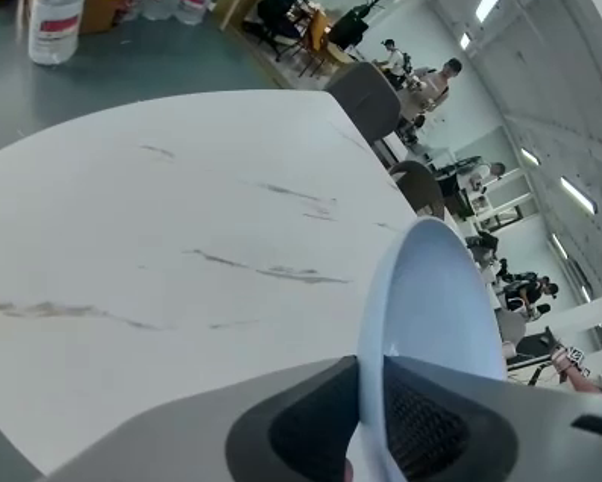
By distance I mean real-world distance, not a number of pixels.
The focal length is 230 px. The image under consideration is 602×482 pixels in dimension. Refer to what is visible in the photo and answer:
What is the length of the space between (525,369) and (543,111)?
4233 millimetres

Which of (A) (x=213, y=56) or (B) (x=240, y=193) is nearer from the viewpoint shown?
(B) (x=240, y=193)

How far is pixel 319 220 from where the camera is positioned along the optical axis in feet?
1.044

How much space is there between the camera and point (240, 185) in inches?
10.26

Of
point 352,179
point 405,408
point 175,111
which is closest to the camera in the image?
point 405,408

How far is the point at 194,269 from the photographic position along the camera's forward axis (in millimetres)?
196

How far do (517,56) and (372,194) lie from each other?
4.583 m

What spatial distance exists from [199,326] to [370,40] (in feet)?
22.623

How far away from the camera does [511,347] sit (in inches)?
35.56

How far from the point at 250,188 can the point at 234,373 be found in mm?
191

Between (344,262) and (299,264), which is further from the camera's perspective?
(344,262)

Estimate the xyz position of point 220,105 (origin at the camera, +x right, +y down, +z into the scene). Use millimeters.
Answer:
(-114, -179, 287)

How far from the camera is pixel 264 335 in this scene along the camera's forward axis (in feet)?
0.680

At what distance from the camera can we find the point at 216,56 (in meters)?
1.680

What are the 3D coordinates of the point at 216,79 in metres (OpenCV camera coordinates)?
(-0.709, -1.227, 1.591)

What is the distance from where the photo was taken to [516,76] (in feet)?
8.007

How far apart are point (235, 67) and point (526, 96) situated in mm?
4846

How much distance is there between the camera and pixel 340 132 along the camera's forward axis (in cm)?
47.5

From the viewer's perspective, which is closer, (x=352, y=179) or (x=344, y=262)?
(x=344, y=262)

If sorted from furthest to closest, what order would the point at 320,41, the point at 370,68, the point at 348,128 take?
the point at 320,41 > the point at 370,68 > the point at 348,128

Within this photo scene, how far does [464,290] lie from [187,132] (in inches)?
12.96

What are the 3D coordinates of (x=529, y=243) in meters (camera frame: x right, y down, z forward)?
(5.719, 0.031, 3.985)

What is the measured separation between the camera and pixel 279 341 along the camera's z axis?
21.2 centimetres
